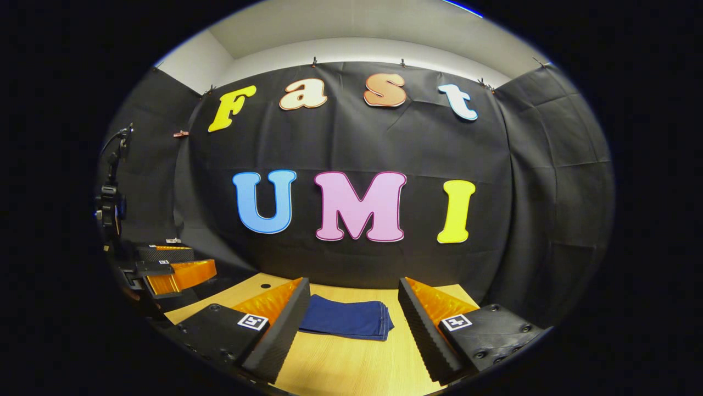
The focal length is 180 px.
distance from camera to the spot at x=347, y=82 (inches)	26.5
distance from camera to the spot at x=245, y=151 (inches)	27.0
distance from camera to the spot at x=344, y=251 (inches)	28.0
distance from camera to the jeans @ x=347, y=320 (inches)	20.0
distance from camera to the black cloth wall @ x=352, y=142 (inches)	26.3
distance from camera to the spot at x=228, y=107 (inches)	26.7
